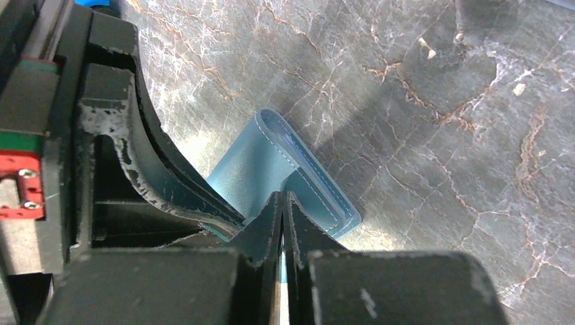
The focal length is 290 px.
Operator: Which one is deeper in the image, the point at [533, 114] or the point at [319, 220]?
Robot: the point at [319, 220]
Operator: Estimate how far the point at [349, 135] lies from the point at [67, 214] in the physical scene. No need to be exact.
Robot: 11cm
Operator: I want to know how far the point at [533, 114] is from the point at [224, 45]. No need to be exact.
Robot: 15cm
